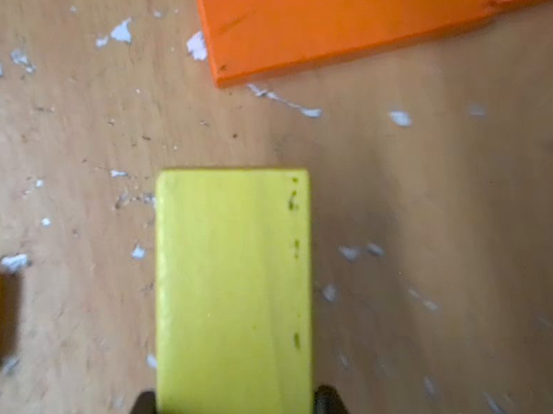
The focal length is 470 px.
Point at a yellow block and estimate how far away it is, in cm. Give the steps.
Position in the image: (234, 218)
Edge pixels: (158, 371), (311, 371)
Apparent span = 311 − 158 = 153 px
True span ≈ 2.7 cm
Depth = focal length × true span / apparent span = 470 × 2.7 / 153 = 8.3 cm
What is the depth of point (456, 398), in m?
0.146
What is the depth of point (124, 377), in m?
0.146
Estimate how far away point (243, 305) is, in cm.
8.5
